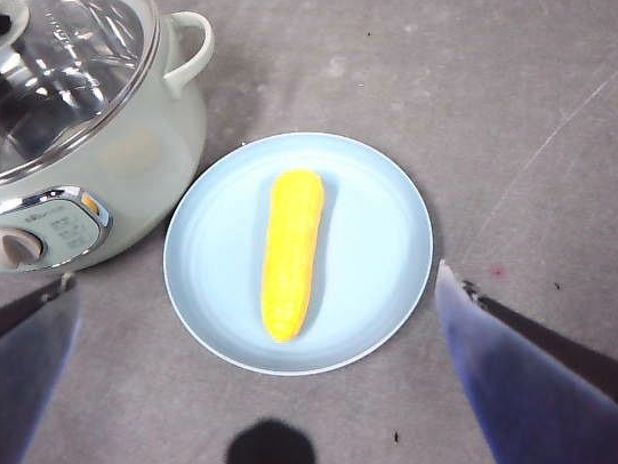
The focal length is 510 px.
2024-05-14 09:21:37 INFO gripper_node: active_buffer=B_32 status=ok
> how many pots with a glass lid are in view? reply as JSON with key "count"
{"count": 1}
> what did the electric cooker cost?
can't tell from the photo
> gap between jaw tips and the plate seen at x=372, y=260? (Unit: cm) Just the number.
26.9
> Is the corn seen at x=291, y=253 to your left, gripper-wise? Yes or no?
no
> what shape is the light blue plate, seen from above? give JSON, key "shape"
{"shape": "round"}
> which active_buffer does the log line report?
The active buffer is B_32.
